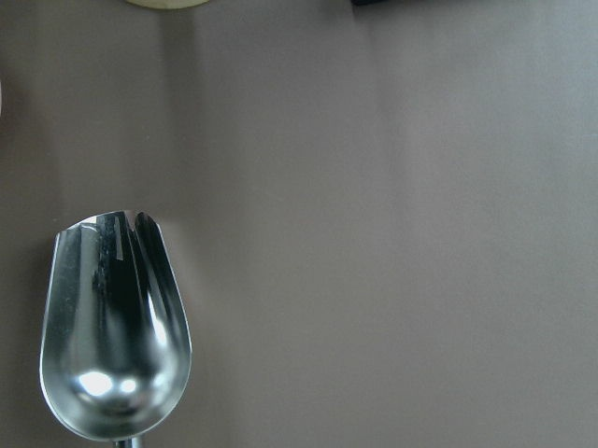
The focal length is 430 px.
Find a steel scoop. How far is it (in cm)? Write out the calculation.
Location: (112, 335)
Endpoints: (43, 324), (189, 333)
Size in pixels = sqrt((189 - 43)**2 + (333 - 324)**2) = 146 px
Actual size ~ 9.5 cm
Distance from the camera = focal length * actual size / size in pixels = 430 * 9.5 / 146 = 28.0 cm
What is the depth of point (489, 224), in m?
0.325
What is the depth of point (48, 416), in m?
0.315
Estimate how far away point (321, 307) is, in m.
0.322
